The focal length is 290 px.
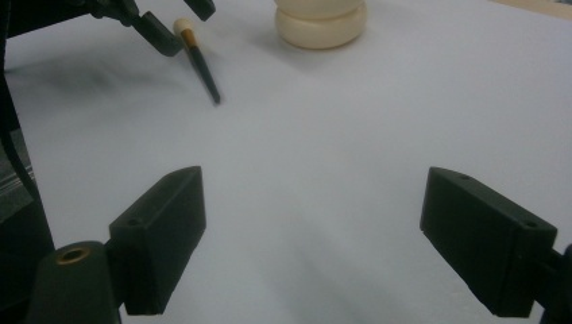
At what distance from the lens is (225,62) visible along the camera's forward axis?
0.32 metres

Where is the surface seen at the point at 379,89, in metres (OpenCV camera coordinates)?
(0.085, -0.065, 0.266)

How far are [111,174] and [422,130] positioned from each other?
246 millimetres

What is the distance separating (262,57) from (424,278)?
0.848ft

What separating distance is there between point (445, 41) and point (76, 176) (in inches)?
14.60

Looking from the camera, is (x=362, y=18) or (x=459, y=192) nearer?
(x=459, y=192)

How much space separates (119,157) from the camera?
23.9 centimetres

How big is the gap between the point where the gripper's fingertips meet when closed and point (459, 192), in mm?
50

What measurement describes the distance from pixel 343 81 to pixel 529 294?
23.5 cm

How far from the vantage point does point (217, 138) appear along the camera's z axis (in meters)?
0.24

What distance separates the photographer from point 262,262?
0.566 feet

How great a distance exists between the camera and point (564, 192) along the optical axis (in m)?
0.18

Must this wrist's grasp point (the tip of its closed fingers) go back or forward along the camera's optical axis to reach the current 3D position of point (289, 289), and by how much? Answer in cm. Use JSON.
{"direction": "forward", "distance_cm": 4.9}

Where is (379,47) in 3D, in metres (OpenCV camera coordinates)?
(0.100, -0.121, 0.310)

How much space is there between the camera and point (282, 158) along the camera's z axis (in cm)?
22.3

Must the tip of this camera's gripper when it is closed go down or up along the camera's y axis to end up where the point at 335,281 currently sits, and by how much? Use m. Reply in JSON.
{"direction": "down", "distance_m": 0.060}

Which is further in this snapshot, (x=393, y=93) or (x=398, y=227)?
(x=393, y=93)

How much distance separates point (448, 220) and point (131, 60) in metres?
0.36

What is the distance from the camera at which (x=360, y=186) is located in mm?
200

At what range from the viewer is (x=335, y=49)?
1.035 feet

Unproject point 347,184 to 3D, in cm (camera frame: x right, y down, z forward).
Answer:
(4.3, 1.5, 20.3)

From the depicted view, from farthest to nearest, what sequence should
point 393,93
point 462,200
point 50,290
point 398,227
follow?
point 393,93, point 398,227, point 462,200, point 50,290

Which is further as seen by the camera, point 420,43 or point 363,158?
point 420,43

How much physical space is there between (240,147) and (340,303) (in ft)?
0.44

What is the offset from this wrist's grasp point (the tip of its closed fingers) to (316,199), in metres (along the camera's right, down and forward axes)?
(0.012, 0.018, 0.085)

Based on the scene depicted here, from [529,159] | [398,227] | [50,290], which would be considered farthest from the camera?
[529,159]

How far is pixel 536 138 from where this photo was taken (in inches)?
8.41
